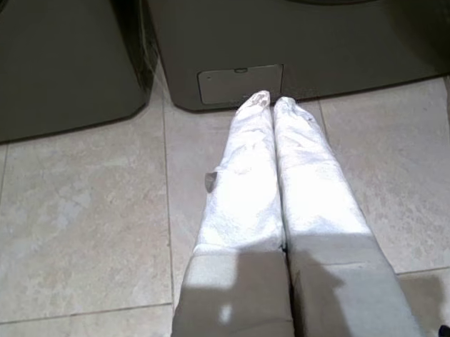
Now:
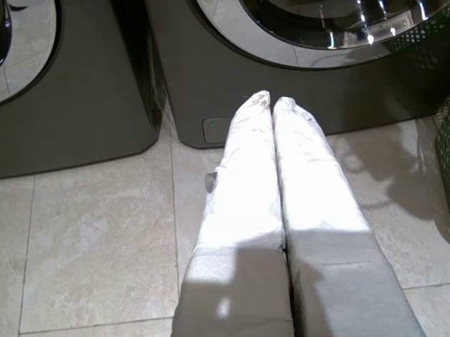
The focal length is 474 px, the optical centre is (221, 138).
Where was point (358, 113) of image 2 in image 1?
[380, 66]
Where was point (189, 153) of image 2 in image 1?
[184, 117]
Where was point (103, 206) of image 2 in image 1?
[85, 178]
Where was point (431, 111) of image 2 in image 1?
out of view
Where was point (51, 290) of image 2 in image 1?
[22, 275]
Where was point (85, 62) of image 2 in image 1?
out of view
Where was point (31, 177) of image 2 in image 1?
[3, 147]
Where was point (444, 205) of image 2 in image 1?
out of view
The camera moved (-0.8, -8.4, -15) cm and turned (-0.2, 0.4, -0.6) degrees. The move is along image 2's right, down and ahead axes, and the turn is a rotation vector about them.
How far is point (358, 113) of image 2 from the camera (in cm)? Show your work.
Same point in image 1: (380, 66)
Lens distortion: small
Corrected for the turn = (380, 66) rotated by (0.2, -0.4, 0.6) degrees = (377, 66)
Disparity in y = 66 − 113 = -47 px
Pixels from centre = 66 − 138 = -72 px
Depth = (focal length × move down − pixels from centre × move ahead) / disparity = (474 × (-8.4) − (-72) × (-15)) / (-47) = (-3981.6 − 1080) / (-47) = -5061.6 / (-47) = 107.7 cm
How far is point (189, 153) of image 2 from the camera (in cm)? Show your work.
Same point in image 1: (184, 117)
Lens distortion: small
Corrected for the turn = (184, 117) rotated by (0.2, -0.4, 0.6) degrees = (181, 115)
Disparity in y = 115 − 153 = -38 px
Pixels from centre = 115 − 138 = -23 px
Depth = (focal length × move down − pixels from centre × move ahead) / disparity = (474 × (-8.4) − (-23) × (-15)) / (-38) = (-3981.6 − 345) / (-38) = -4326.6 / (-38) = 113.9 cm
